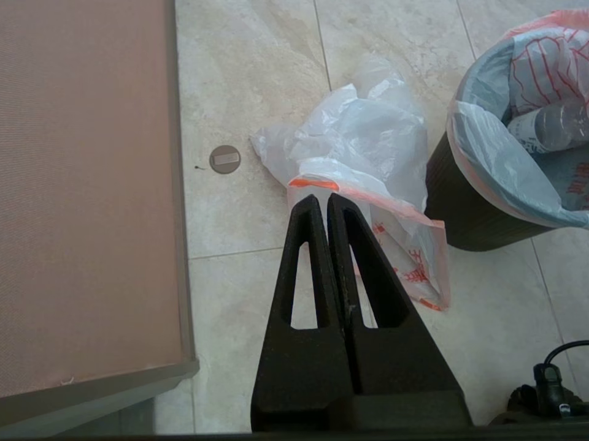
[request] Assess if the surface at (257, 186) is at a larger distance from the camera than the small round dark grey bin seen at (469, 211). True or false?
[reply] true
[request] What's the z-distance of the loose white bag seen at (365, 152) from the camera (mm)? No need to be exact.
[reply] 516 mm
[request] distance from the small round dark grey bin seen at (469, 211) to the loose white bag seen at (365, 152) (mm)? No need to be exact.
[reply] 167 mm
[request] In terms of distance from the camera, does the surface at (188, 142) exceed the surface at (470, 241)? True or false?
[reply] true
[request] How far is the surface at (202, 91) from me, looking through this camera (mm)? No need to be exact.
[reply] 780 mm
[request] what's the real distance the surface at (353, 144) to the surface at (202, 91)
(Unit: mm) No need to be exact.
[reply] 407 mm
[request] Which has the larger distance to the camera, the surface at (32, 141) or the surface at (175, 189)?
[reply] the surface at (175, 189)
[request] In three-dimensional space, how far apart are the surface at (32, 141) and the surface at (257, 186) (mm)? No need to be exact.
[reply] 412 mm
